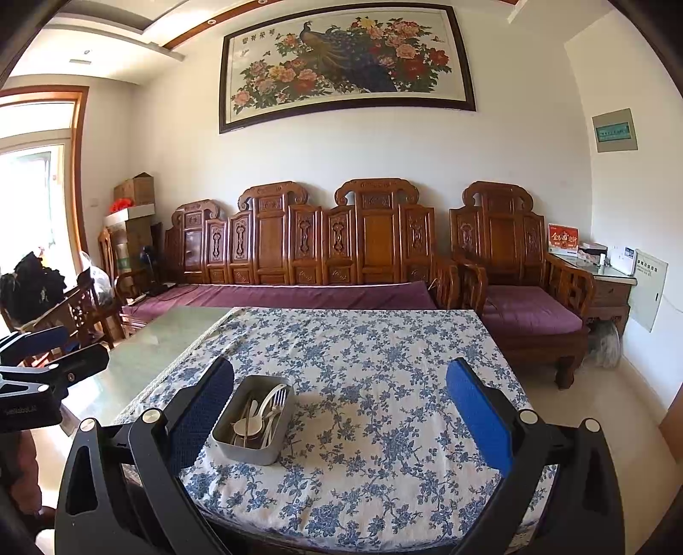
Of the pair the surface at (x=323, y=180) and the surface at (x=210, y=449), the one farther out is the surface at (x=323, y=180).
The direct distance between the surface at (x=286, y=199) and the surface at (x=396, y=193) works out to 0.7 m.
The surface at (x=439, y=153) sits 1.4 m from the camera.
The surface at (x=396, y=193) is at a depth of 1.5 m.
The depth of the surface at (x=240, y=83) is 1.4 m.
